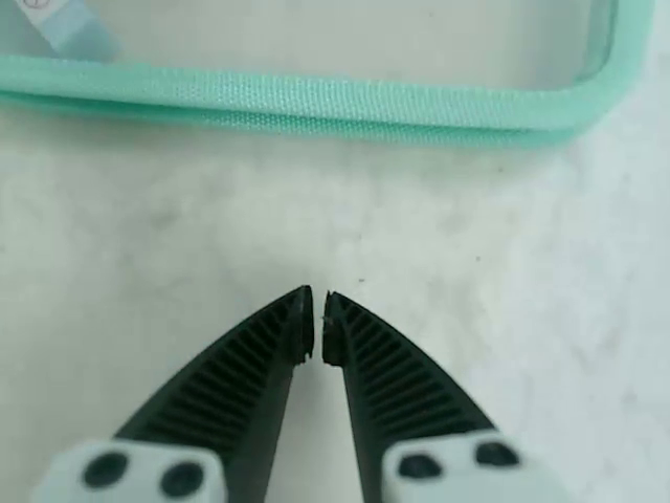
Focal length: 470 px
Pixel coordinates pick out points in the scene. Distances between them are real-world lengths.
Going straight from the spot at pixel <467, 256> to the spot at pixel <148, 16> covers 15.7 centimeters.
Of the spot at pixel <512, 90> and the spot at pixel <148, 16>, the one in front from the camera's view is the spot at pixel <512, 90>.
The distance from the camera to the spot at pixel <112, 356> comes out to 17.4 centimeters.
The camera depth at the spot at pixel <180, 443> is 8.3 centimeters.
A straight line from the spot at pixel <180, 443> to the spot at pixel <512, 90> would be 14.7 centimeters long.
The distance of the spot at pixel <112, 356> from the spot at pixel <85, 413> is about 2.2 centimeters.
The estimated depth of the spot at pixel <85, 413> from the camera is 17.2 centimeters.
